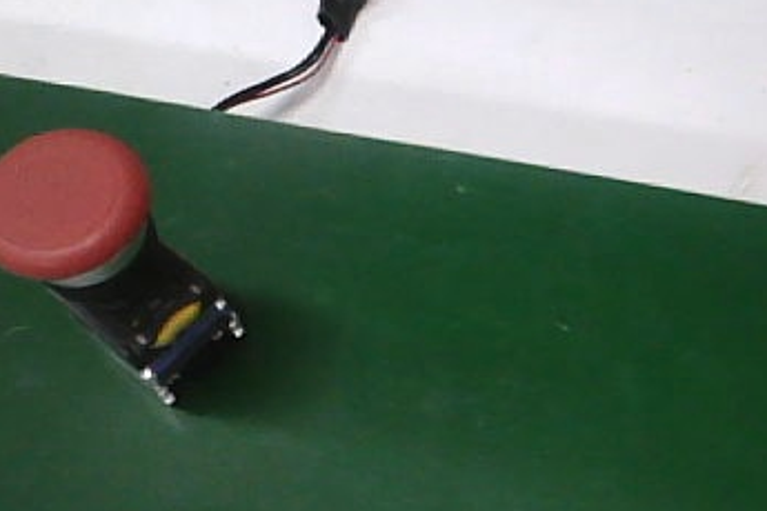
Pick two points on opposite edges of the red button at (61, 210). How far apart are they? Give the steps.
Actual span ~ 3.3 cm
Endpoints: (61, 129), (61, 278)
Span in pixels = 278 - 129 = 149 px
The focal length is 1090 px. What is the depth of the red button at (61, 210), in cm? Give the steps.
Depth = focal length * actual span / span in pixels = 1090 * 3.3 / 149 = 24.1 cm
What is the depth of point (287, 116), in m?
0.43
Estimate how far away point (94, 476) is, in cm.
29.3
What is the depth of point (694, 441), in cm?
29.1
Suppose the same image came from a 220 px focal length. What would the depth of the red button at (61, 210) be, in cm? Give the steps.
Depth = focal length * actual span / span in pixels = 220 * 3.3 / 149 = 4.9 cm
